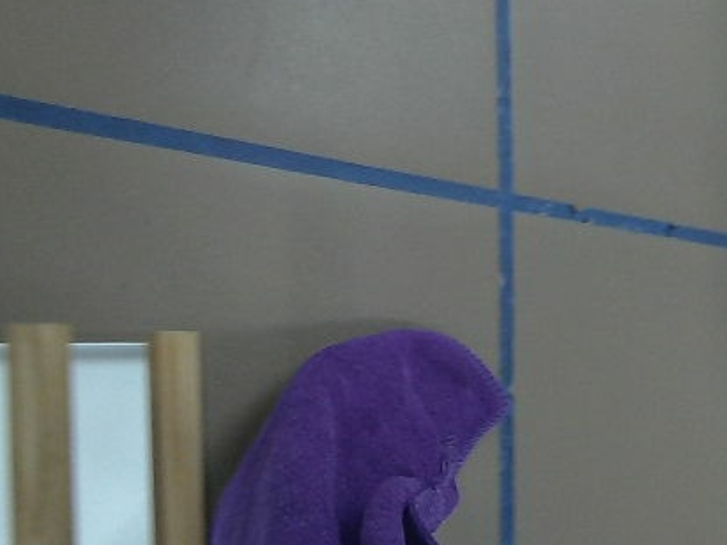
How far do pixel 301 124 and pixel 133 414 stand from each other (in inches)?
6.12

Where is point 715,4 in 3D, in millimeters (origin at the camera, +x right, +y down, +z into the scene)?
(240, -183, 557)

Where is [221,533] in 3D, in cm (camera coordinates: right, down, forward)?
(-5.2, 9.6, 30.1)

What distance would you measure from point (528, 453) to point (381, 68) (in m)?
0.218

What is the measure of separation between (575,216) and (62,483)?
32.1 cm

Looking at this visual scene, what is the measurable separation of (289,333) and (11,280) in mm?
119

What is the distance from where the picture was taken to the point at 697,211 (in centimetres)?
52.4

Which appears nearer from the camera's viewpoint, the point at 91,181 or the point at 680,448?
the point at 91,181

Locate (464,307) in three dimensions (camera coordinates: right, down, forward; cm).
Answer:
(5.3, 1.8, 43.0)

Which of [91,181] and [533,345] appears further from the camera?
[533,345]

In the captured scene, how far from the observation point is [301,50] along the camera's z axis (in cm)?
40.3

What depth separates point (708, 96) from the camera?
543 millimetres

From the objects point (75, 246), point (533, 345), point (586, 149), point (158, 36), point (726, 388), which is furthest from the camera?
point (726, 388)

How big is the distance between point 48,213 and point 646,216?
0.343 meters

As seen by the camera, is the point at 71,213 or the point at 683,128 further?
the point at 683,128

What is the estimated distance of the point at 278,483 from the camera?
28.3 centimetres

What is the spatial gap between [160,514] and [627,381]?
1.038 ft

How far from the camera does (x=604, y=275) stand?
1.574ft

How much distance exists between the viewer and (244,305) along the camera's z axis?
0.374 m

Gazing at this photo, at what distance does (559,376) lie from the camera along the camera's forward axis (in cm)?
45.6

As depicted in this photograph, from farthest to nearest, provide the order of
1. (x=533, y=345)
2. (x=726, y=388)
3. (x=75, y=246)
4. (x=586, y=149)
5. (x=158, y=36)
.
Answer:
1. (x=726, y=388)
2. (x=586, y=149)
3. (x=533, y=345)
4. (x=158, y=36)
5. (x=75, y=246)

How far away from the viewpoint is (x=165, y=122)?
36.8 cm

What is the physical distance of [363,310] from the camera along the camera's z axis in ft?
1.319
